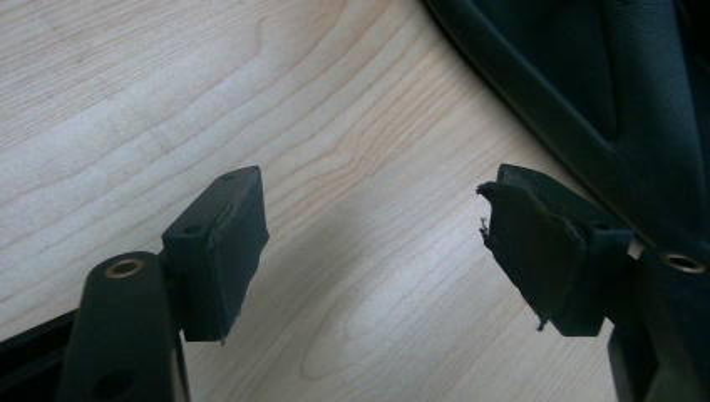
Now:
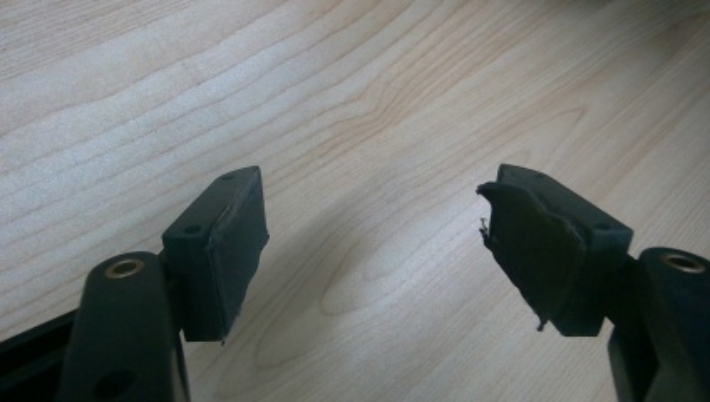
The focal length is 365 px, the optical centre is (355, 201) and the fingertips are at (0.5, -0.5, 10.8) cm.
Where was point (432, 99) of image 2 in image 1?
[409, 145]
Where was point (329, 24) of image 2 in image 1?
[299, 76]
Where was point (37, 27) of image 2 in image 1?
[0, 109]
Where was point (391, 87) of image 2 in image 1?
[365, 137]
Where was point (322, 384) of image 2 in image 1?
out of view
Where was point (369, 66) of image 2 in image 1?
[342, 116]
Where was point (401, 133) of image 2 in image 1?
[377, 183]
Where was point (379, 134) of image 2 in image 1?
[355, 188]
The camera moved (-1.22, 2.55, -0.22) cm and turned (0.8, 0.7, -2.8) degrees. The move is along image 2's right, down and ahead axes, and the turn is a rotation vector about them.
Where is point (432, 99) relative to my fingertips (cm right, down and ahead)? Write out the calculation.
In image 1: (409, 145)
Lens distortion: small
With the camera's turn undone = (409, 145) rotated by (-0.8, -0.7, 2.8) degrees = (407, 153)
Disparity in y = 153 - 99 = 54 px
Pixels from centre = 153 - 201 = -48 px
Depth = (focal length * move down - pixels from centre * move ahead) / disparity = (365 * 2.55 - (-48) * (-0.22)) / 54 = (930.75 - 10.56) / 54 = 920.19 / 54 = 17.0 cm
Right of the camera = (x - centre x) * depth / focal length = (432 - 355) * 17.0 / 365 = 3.6 cm
Down from the camera = (y - centre y) * depth / focal length = (99 - 201) * 17.0 / 365 = -4.8 cm
Offset = (right, down, depth) - fingertips = (3.6, -4.8, 17.0) - (0.5, -0.5, 10.8) = (3.1, -4.3, 6.2) cm
Would the fingertips close on that exact spot? no
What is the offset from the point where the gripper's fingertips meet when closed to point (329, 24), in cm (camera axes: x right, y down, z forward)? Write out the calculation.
In image 1: (299, 76)
Lens distortion: small
With the camera's turn undone = (299, 76) rotated by (-0.8, -0.7, 2.8) degrees = (301, 79)
Disparity in y = 79 - 24 = 55 px
Pixels from centre = 79 - 201 = -122 px
Depth = (focal length * move down - pixels from centre * move ahead) / disparity = (365 * 2.55 - (-122) * (-0.22)) / 55 = (930.75 - 26.84) / 55 = 903.91 / 55 = 16.4 cm
Right of the camera = (x - centre x) * depth / focal length = (329 - 355) * 16.4 / 365 = -1.2 cm
Down from the camera = (y - centre y) * depth / focal length = (24 - 201) * 16.4 / 365 = -8.0 cm
Offset = (right, down, depth) - fingertips = (-1.2, -8.0, 16.4) - (0.5, -0.5, 10.8) = (-1.7, -7.5, 5.6) cm
Would the fingertips close on that exact spot? no
